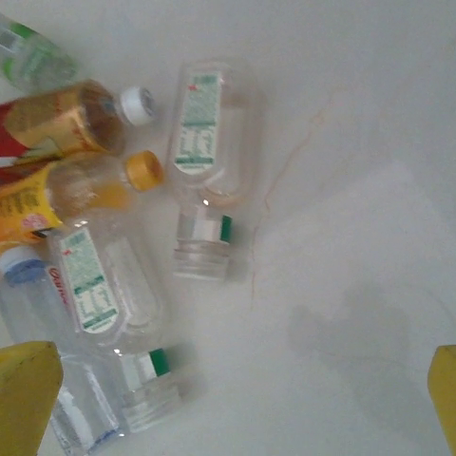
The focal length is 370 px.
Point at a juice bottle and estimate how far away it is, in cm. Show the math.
Position in the image: (6, 142)
Opposite edges: (43, 94), (60, 157)
Span in the image = √((60 − 43)² + (157 − 94)²) = 65 px
Actual span ≈ 5.3 cm
Depth = focal length × actual span / span in the image = 370 × 5.3 / 65 = 30.2 cm
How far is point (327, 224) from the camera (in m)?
0.281
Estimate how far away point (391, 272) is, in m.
0.262
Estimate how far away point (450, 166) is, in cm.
26.2
